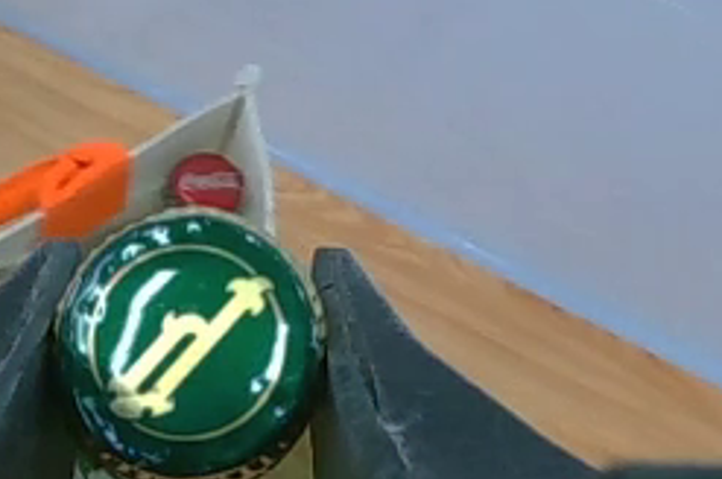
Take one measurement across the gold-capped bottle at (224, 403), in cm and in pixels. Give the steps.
True size ≈ 1.9 cm
Opposite edges: (74, 403), (314, 403)
Size in pixels = 314 - 74 = 240 px
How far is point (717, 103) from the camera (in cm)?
60.4
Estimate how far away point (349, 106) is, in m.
0.703
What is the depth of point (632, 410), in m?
0.704
